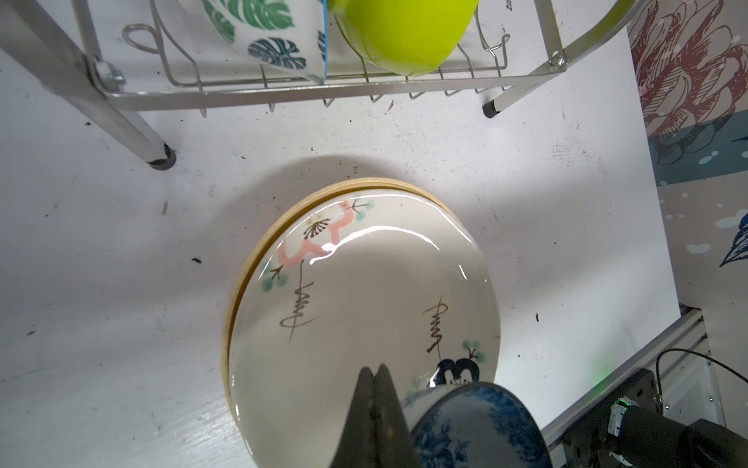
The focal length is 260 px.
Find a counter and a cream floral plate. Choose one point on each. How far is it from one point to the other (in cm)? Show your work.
Counter: at (121, 243), depth ≈ 16.2 cm
Cream floral plate: at (364, 291), depth ≈ 19.6 cm
Difference across the image ≈ 15.4 cm
Depth difference = 19.6 - 16.2 = 3.4 cm
Straight-line distance = √(difference across the image² + depth difference²) = √(15.4² + 3.4²) = 15.8 cm
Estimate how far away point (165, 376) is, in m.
0.17
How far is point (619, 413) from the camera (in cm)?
32.5
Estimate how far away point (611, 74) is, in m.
0.41
